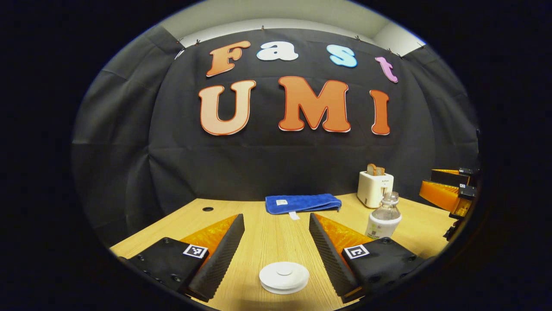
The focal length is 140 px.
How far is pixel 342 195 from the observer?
2.307 ft

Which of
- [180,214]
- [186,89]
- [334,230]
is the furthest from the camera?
[186,89]

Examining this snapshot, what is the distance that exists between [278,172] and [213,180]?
1.248ft

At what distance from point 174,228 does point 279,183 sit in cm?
56.4

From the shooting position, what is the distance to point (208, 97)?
0.646 metres

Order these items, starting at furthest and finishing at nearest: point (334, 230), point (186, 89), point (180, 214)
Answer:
1. point (186, 89)
2. point (180, 214)
3. point (334, 230)

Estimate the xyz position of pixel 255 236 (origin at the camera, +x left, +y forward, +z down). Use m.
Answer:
(0.072, 0.402, 0.312)

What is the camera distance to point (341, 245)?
3.04 inches

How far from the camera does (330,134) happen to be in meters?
0.645

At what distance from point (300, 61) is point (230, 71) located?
408 millimetres

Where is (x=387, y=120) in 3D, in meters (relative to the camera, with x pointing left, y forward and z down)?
(-0.656, 0.592, -0.248)

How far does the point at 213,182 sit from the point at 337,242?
766 mm

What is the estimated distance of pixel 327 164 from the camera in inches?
26.53

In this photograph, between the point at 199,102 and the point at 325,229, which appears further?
the point at 199,102

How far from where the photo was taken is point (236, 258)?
0.890ft

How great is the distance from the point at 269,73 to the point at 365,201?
89.5cm

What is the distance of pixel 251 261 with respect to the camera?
267 millimetres

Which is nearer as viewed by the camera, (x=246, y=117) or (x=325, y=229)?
(x=325, y=229)

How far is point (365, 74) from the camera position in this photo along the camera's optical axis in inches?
23.21

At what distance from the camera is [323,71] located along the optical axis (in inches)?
23.62

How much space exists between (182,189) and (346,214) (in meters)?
0.918

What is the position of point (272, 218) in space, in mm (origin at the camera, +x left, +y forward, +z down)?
(16, 553, 306)
